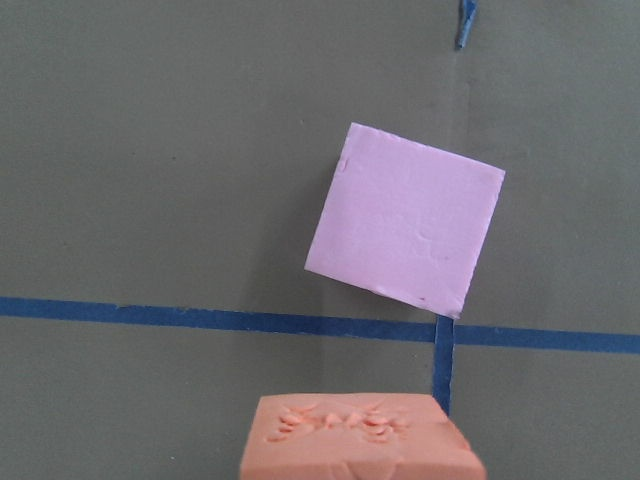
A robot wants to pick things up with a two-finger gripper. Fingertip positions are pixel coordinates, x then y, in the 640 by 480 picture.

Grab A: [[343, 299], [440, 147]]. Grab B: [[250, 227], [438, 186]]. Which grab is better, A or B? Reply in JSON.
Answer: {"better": "A", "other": "finger_hits_object"}

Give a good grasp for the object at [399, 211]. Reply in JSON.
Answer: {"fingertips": [[302, 194], [483, 253]]}

